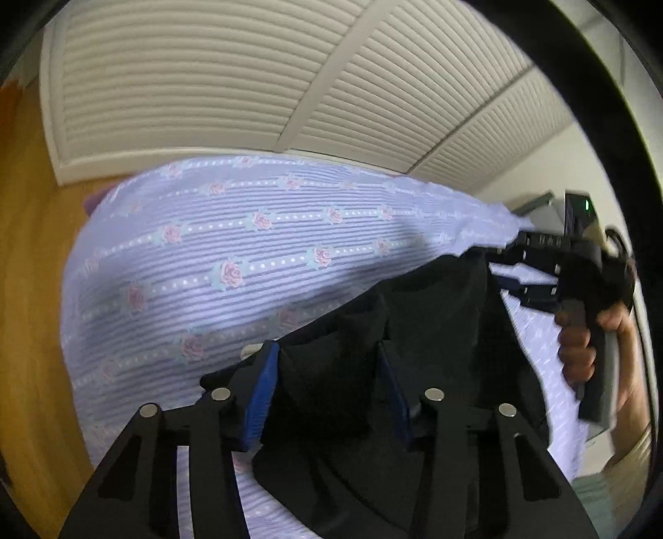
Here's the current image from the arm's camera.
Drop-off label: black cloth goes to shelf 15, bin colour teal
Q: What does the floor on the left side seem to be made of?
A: Wood or wood-look flooring
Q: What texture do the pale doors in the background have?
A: Horizontal slats, like louvers
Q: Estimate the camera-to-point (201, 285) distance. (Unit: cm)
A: 23.0 centimetres
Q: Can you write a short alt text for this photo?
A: Two hand-held grippers handle a black cloth on a bed, with a person's hand visible on the right.
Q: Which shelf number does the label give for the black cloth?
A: Shelf 15
